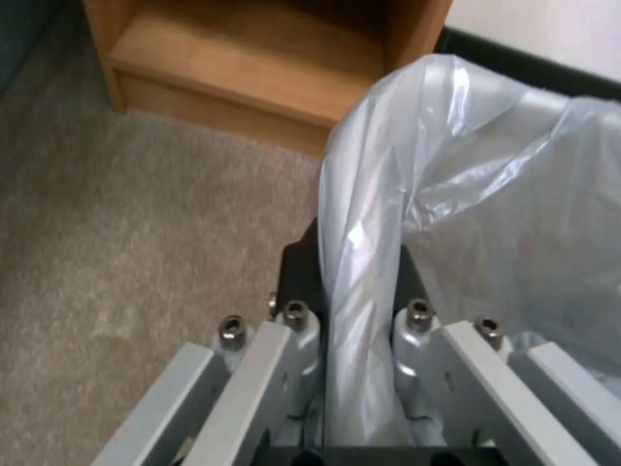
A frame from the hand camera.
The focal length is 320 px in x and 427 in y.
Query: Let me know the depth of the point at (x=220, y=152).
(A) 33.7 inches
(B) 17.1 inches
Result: B
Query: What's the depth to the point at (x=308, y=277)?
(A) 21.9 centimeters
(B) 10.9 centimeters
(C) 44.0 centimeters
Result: B
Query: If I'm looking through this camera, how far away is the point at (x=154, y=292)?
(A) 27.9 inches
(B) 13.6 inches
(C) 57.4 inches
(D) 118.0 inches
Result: B
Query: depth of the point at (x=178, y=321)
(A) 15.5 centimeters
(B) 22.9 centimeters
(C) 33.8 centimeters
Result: C
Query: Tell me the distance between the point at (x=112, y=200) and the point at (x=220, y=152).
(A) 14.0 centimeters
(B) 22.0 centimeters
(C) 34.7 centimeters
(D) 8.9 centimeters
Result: A
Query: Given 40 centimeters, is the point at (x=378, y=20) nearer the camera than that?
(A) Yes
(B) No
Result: B
